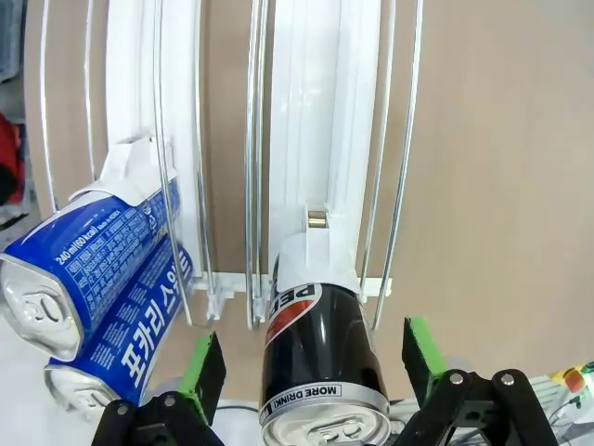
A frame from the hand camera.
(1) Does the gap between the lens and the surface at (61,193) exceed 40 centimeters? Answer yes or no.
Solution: No.
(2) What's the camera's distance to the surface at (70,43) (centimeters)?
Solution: 17.3 centimeters.
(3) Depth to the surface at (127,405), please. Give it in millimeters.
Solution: 87 millimeters.
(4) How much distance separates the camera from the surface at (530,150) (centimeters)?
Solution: 21.6 centimeters.
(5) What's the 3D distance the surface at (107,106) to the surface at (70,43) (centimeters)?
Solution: 6.6 centimeters.
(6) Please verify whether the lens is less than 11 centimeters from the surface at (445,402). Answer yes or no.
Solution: Yes.
